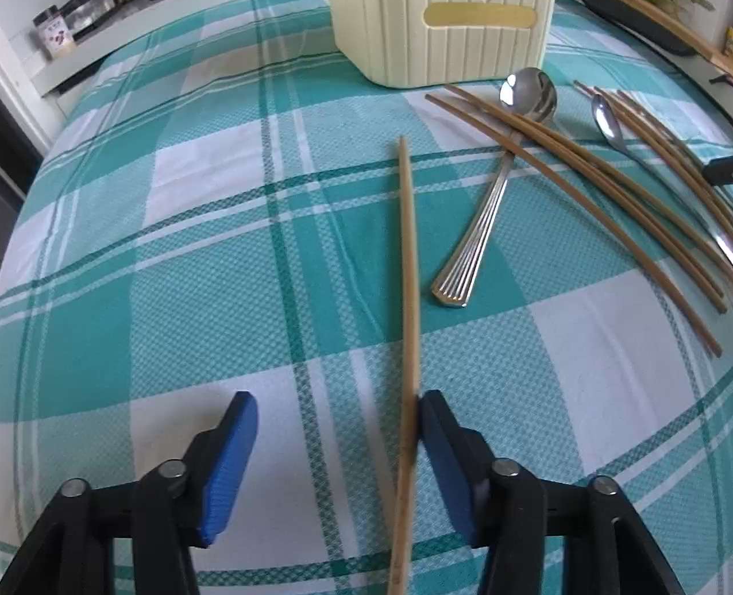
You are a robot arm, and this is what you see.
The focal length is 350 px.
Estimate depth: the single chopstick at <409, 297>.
5.6 inches.

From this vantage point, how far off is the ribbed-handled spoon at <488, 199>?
6.6 inches.

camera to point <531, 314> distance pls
5.4 inches.

